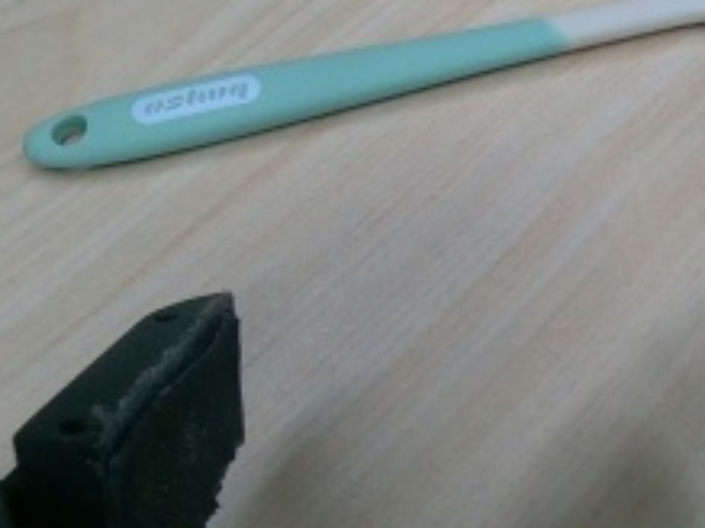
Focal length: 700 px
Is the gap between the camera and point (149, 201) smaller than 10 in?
yep
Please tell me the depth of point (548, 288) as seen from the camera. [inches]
Estimated at 4.9 in.
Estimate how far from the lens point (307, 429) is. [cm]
The camera is 11.7 cm from point (307, 429).
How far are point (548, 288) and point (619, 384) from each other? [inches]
About 0.8 in, straight-line.
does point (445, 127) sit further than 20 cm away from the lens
nope
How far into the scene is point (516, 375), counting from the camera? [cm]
11.8 cm, roughly.
